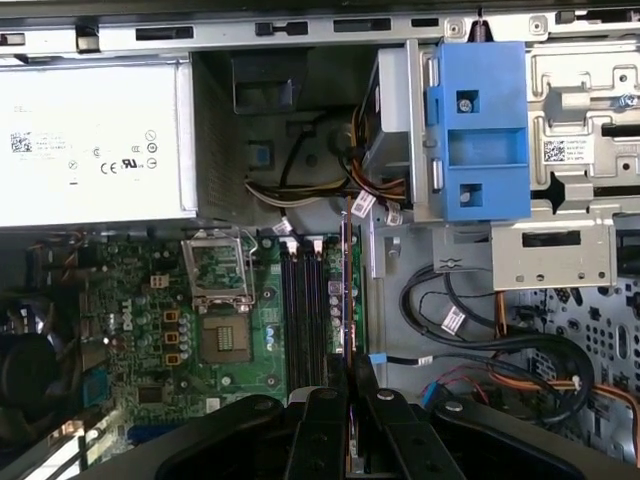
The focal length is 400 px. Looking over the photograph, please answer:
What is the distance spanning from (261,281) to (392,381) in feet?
0.480

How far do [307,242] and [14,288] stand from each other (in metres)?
0.205

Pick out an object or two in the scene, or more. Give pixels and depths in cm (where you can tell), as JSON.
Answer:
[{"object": "blue drive bracket", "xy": [478, 129], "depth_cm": 18.1}, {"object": "ram", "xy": [348, 289]}]

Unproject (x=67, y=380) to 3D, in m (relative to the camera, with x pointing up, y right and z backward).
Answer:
(-0.095, -0.177, -0.274)

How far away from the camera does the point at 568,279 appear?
0.625ft

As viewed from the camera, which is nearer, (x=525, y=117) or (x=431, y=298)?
(x=525, y=117)

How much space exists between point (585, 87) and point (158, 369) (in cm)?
35.7

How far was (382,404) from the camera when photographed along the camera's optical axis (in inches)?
4.25

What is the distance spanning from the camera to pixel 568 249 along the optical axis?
190mm

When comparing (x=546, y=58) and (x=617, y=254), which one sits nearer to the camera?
(x=546, y=58)

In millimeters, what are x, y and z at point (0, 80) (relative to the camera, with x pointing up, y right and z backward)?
(80, -157, -192)

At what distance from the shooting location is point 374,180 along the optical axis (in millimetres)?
308

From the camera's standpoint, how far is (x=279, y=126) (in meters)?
0.343

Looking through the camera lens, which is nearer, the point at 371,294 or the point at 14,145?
the point at 14,145

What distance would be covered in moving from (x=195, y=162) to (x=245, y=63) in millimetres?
54

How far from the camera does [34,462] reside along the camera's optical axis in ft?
0.926

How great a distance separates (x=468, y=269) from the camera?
29.3cm

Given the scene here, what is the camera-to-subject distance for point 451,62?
0.180m
